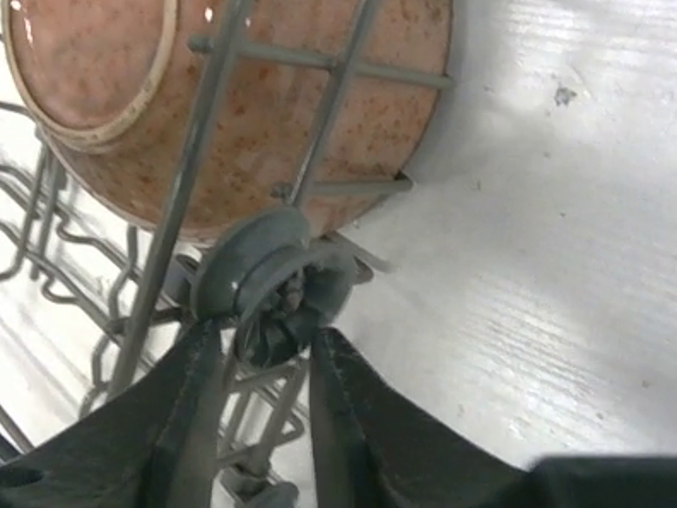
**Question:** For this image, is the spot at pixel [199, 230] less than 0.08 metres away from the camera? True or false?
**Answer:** False

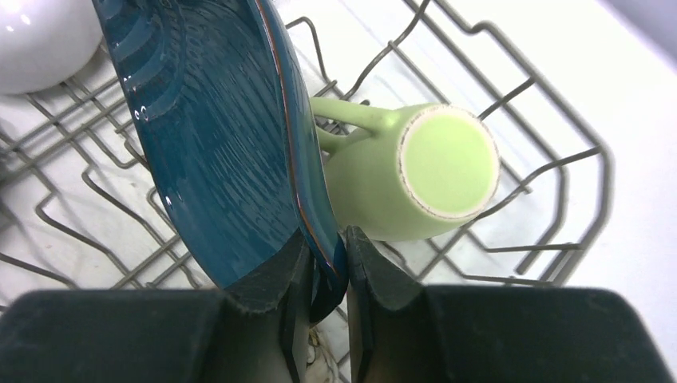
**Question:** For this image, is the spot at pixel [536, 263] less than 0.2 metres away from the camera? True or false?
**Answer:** False

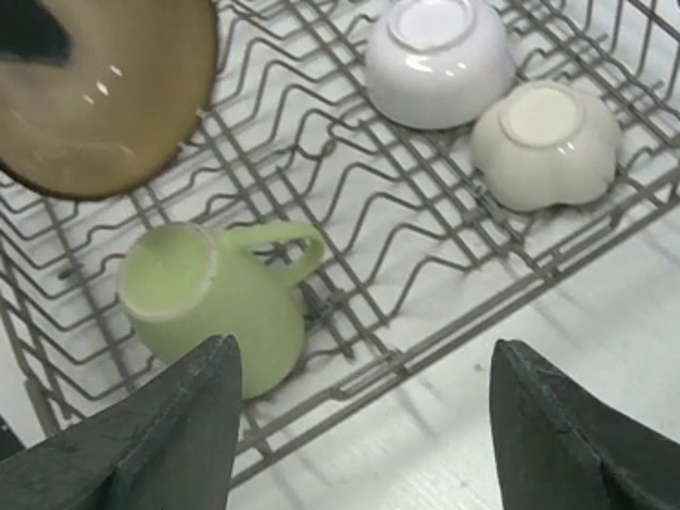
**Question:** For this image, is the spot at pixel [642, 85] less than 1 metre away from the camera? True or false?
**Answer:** True

